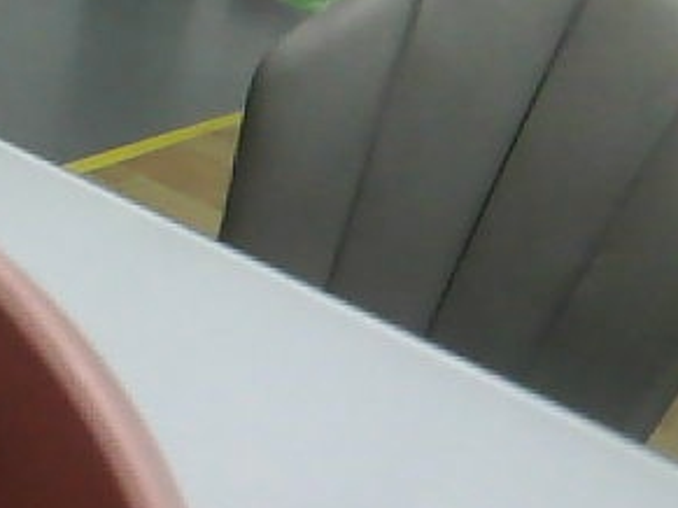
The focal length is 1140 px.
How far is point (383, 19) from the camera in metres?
1.138

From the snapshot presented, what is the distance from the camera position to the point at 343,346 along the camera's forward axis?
67.4cm

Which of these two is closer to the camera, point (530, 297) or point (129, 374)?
point (129, 374)

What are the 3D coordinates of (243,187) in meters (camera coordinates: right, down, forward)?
(-0.096, -0.067, 1.158)

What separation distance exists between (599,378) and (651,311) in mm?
83

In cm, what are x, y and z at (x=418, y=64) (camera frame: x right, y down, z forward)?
(7.6, -18.6, 115.6)

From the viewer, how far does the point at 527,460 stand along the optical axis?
61.5 centimetres

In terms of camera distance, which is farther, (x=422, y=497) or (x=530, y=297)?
(x=530, y=297)

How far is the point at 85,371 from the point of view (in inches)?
3.75

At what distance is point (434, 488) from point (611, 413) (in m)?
0.548

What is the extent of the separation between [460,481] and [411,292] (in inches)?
25.06

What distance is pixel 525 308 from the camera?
3.810ft

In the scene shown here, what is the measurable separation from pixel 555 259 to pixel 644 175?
0.115m

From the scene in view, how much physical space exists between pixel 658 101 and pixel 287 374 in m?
0.592

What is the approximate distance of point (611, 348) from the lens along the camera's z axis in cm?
108.3

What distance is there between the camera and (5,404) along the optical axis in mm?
127

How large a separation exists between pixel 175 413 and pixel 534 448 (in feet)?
0.648

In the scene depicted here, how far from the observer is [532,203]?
1156 mm

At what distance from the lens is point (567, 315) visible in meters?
1.130

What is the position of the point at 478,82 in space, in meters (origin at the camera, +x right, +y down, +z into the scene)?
(0.134, -0.166, 1.157)
